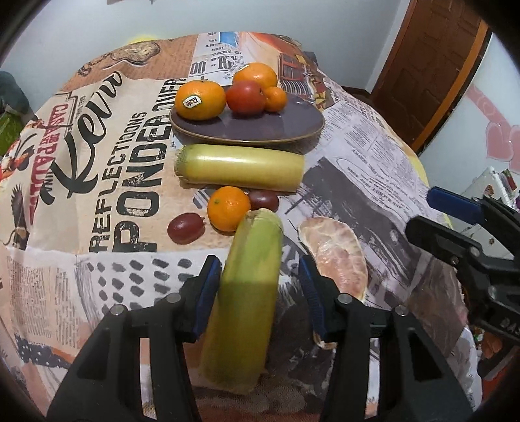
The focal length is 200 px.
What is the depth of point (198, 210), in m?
0.164
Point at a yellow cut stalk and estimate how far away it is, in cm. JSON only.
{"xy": [199, 163], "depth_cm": 15.6}
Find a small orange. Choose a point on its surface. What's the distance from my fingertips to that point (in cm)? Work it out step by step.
Where the fingertips would meet: pixel (260, 261), depth ≈ 13.1 cm
Small orange: pixel (228, 205), depth ≈ 14.2 cm
Forward = object depth - fingertip depth = 14.2 - 13.1 = 1.1 cm
Right of the fingertips ≈ -2.3 cm
Down from the fingertips ≈ -3.7 cm
Straight-line distance = √(forward² + right² + down²) = √(1.1² + (-2.3)² + (-3.7)²) = 4.5 cm
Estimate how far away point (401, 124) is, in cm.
149.2
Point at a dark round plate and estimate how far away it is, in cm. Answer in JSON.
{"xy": [300, 120], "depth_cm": 24.0}
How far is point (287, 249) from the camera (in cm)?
15.3
